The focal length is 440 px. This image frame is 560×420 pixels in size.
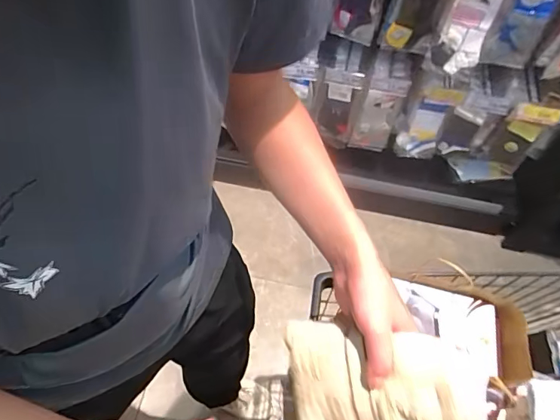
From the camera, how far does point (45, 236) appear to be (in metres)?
0.264

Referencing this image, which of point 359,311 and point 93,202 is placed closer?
point 93,202

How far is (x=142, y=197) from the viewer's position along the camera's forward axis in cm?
30.4

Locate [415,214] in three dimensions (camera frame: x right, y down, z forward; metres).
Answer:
(0.499, 0.026, 1.679)

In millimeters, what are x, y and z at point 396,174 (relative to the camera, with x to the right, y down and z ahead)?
(411, -118, 1632)

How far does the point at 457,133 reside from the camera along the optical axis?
4.598 feet

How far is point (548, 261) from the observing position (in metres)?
1.574

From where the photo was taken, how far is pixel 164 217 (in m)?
0.337

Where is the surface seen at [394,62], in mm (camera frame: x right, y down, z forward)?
(306, -392, 1263)

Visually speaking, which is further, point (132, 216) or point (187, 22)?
point (132, 216)

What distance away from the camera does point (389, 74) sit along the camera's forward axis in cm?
125.7

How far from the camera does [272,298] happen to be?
1419 mm

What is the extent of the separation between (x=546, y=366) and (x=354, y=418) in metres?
0.569

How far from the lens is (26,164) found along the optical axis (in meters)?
0.230

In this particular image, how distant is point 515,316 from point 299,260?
2.922 feet

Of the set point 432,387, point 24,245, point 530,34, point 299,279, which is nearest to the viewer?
point 24,245

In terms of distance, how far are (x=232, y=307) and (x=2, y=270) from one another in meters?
0.440

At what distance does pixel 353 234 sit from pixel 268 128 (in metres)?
0.139

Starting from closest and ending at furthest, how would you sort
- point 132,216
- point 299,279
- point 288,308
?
point 132,216 < point 288,308 < point 299,279

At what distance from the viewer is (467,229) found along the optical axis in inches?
64.33

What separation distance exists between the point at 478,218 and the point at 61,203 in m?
1.622

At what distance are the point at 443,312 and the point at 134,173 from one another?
1.969 ft

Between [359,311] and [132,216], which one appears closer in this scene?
[132,216]
